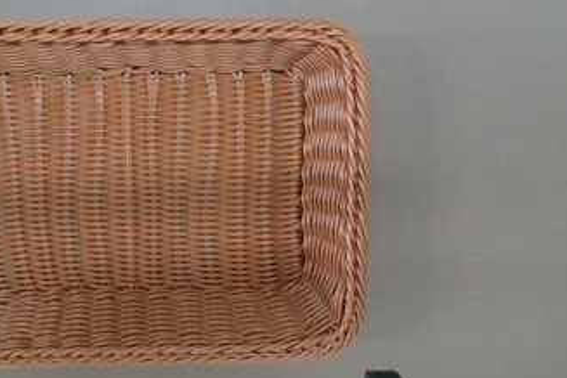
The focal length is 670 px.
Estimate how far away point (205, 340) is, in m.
0.47
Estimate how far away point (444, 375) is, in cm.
56.5
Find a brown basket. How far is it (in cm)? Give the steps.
Position in the image: (110, 32)
Edge pixels: (114, 19), (119, 361)
Size in pixels = sqrt((119 - 114)**2 + (361 - 19)**2) = 342 px
Actual size ~ 23.1 cm
Depth = focal length * actual size / size in pixels = 670 * 23.1 / 342 = 45.3 cm
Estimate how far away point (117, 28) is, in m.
0.44
